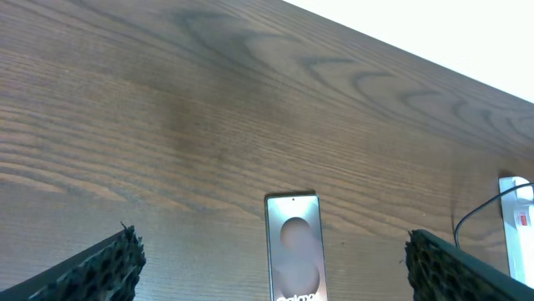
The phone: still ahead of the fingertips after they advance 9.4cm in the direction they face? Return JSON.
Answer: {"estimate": true}
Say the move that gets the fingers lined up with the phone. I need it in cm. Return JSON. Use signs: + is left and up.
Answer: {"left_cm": -3.7, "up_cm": -21.2}
